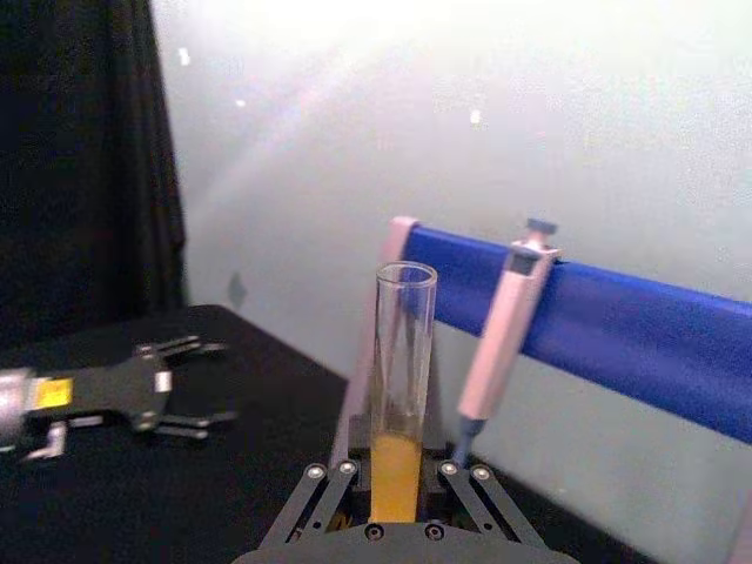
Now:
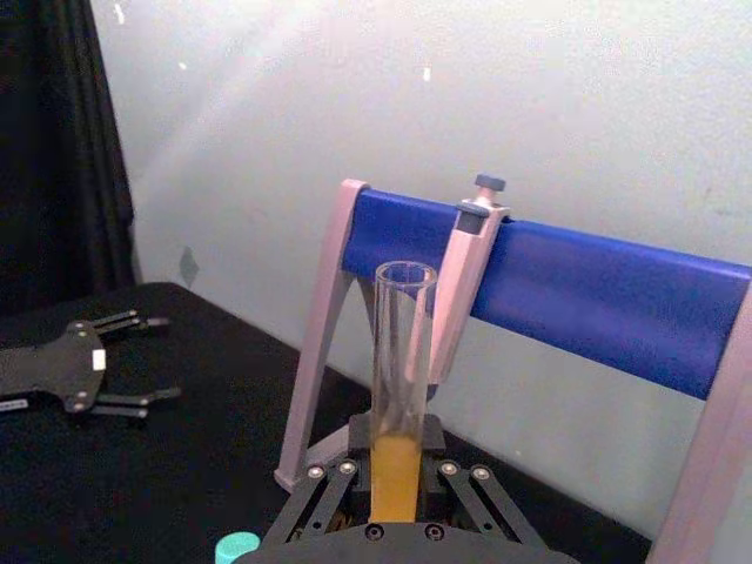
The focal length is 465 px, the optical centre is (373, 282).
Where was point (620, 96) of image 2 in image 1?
[669, 142]
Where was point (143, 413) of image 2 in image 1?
[203, 434]
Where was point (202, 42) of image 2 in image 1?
[259, 82]
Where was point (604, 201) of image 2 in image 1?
[652, 241]
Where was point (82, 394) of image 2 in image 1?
[149, 414]
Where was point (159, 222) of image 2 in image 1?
[210, 247]
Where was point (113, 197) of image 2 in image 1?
[168, 223]
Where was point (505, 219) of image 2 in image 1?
[556, 260]
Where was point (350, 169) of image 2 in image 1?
[402, 207]
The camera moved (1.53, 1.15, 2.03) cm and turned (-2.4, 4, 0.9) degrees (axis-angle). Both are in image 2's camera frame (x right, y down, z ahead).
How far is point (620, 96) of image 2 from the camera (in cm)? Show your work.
Match in image 1: (669, 142)
Lens distortion: small
Corrected for the turn = (669, 142) rotated by (2.4, -4, -0.9) degrees = (627, 122)
Disparity in y = 122 - 96 = 26 px
Pixels from centre = 122 - 282 = -160 px
Depth = (focal length * move down - pixels from centre * move ahead) / disparity = (465 * 1.15 - (-160) * 2.03) / 26 = (534.75 - (-324.8)) / 26 = 859.55 / 26 = 33.1 cm
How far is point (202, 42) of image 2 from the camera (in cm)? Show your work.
Match in image 1: (259, 82)
Lens distortion: small
Corrected for the turn = (259, 82) rotated by (2.4, -4, -0.9) degrees = (218, 56)
Disparity in x = 218 - 202 = 16 px
Pixels from centre = 218 - 373 = -155 px
Depth = (focal length * move right - pixels from centre * move ahead) / disparity = (465 * 1.53 - (-155) * 2.03) / 16 = (711.45 - (-314.65)) / 16 = 1026.1 / 16 = 64.1 cm
